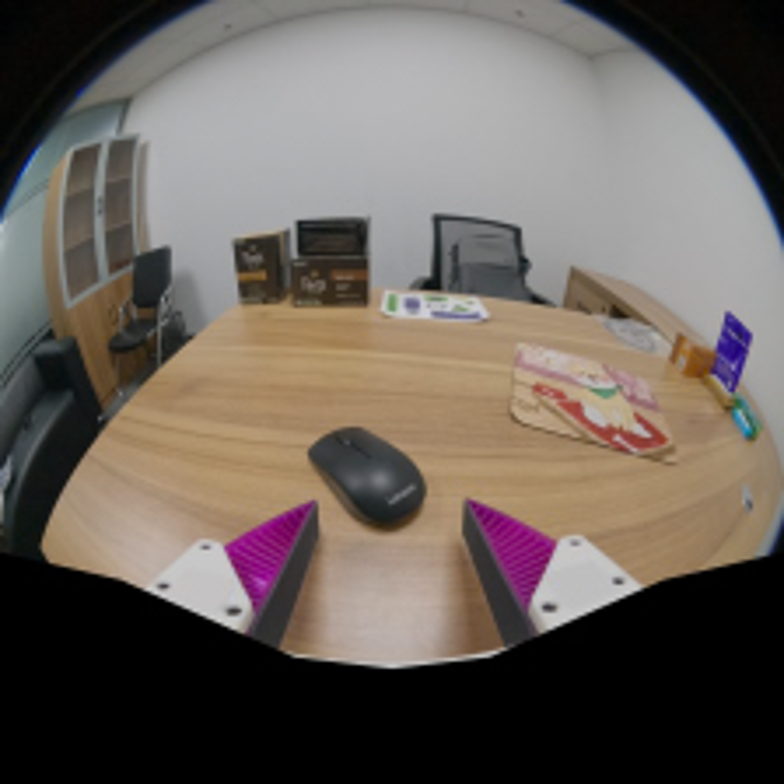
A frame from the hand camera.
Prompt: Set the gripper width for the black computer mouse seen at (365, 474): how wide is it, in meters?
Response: 0.060 meters

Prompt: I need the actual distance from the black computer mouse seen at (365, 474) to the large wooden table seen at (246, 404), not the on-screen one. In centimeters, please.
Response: 18.4 centimeters

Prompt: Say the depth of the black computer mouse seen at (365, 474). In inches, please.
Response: 8.7 inches

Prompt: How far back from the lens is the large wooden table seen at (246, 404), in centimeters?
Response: 32.2 centimeters

